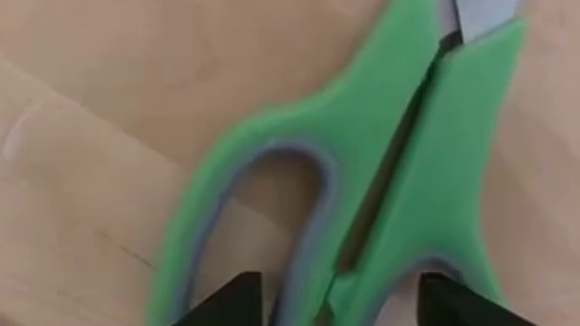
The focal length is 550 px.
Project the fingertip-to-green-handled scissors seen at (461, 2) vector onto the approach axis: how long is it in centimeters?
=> 1.0 cm.
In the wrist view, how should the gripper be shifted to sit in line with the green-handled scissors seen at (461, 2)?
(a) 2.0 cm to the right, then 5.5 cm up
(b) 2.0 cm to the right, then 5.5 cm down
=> (a) 2.0 cm to the right, then 5.5 cm up
